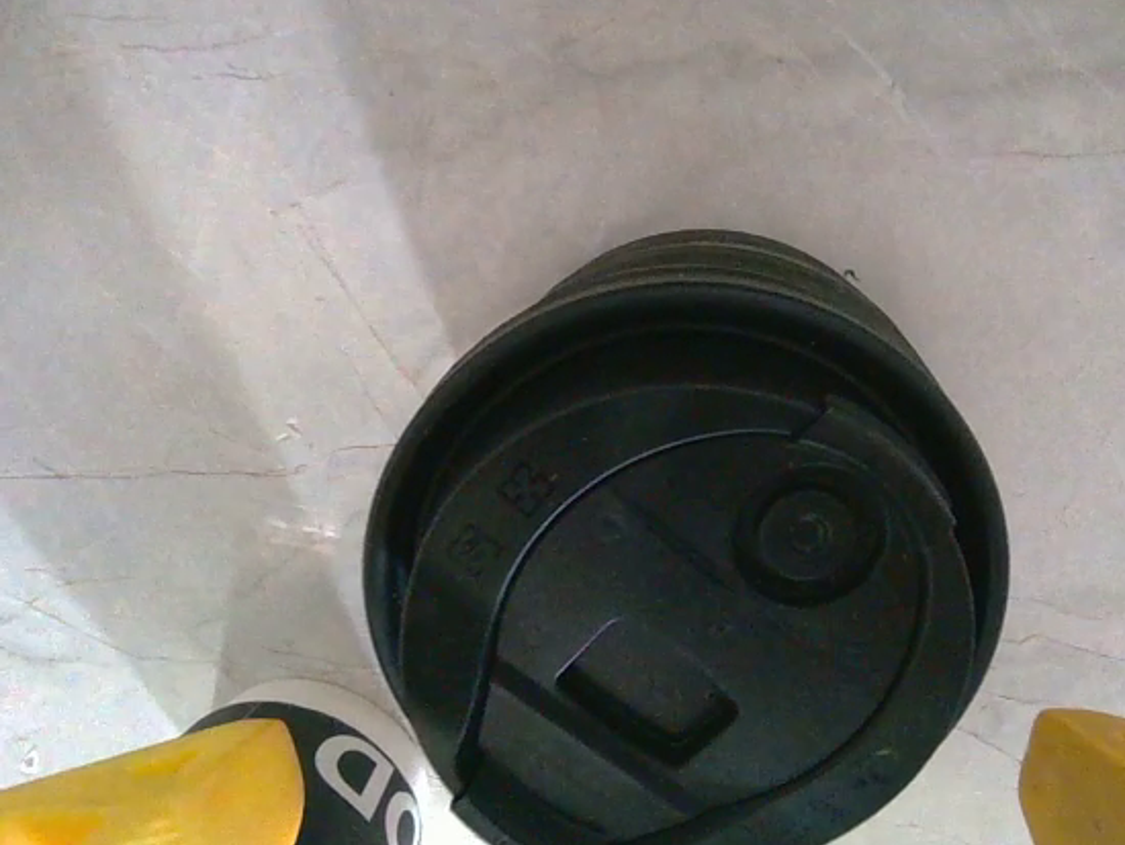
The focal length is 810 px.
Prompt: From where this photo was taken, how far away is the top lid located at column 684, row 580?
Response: The depth is 3.8 in.

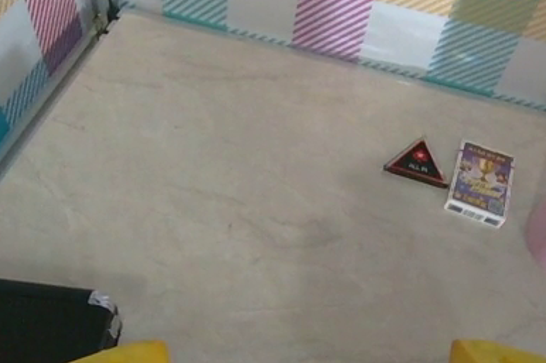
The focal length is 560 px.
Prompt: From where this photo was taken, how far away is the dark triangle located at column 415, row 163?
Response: The depth is 23.2 in.

